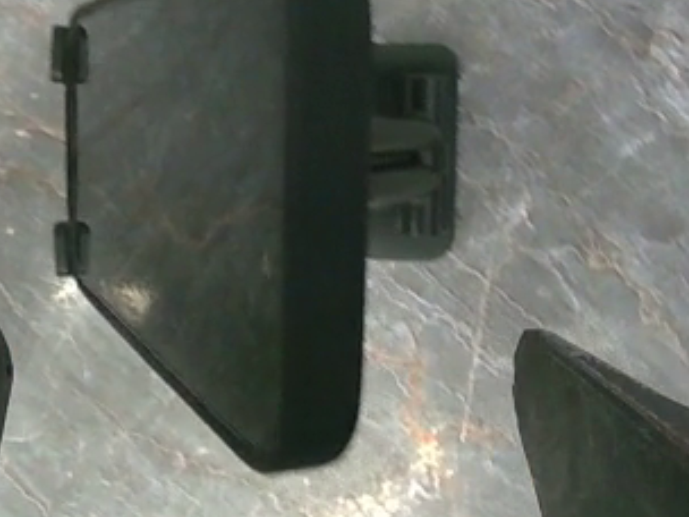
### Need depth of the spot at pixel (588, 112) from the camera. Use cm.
Around 28.3 cm.

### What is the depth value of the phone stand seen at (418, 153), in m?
About 0.260 m from the camera.

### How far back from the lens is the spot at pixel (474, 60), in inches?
It's 11.3 in away.

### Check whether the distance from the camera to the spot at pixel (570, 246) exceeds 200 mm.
Yes

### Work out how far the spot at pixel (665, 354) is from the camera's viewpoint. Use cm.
Depth: 29.2 cm.

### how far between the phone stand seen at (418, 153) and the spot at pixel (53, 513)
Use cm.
Around 20.2 cm, point to point.

